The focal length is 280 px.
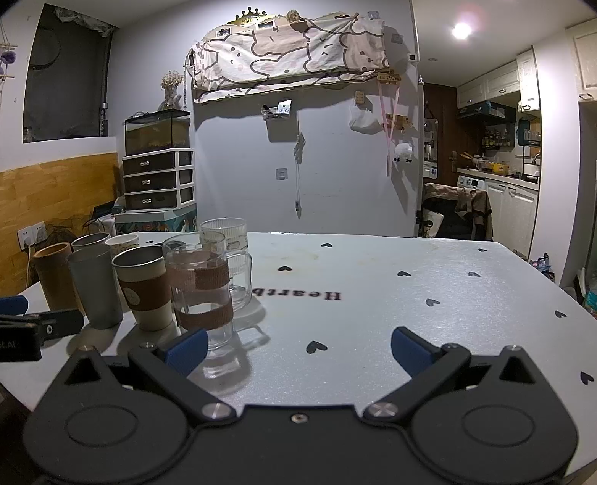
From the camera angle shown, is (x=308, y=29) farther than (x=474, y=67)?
No

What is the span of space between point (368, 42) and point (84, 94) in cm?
158.8

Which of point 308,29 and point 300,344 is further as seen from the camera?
point 308,29

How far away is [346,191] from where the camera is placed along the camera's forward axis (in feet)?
4.412

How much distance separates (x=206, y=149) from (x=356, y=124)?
0.766 m

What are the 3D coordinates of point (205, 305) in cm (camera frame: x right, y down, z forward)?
(-10.4, 7.0, 30.2)

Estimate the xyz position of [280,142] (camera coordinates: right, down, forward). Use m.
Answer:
(-0.088, -0.488, 1.321)

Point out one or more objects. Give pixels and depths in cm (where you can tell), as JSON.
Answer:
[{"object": "banded glass", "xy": [202, 287]}, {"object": "sleeved cup", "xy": [144, 287], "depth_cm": 32.3}]

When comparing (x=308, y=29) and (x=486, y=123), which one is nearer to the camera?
(x=308, y=29)

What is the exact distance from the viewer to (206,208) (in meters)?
1.474

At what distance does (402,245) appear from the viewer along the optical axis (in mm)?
692

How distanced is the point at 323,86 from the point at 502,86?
1945mm

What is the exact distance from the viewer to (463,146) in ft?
9.849

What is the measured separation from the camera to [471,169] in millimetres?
2607

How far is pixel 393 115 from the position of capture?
1.184 meters

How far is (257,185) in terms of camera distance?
1403mm

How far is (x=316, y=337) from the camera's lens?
346mm

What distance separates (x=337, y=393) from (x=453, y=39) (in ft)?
8.143
